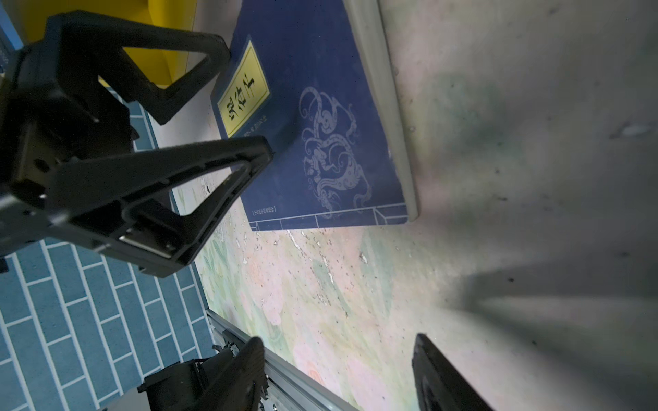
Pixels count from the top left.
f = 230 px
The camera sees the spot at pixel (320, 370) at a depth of 22.3 centimetres.
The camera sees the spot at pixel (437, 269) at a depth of 10.7 centimetres.
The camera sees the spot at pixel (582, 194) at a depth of 6.7 centimetres.
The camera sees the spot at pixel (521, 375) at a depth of 9.1 centimetres.
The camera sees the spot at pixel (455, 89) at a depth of 8.3 centimetres.
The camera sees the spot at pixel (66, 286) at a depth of 51.9 centimetres.
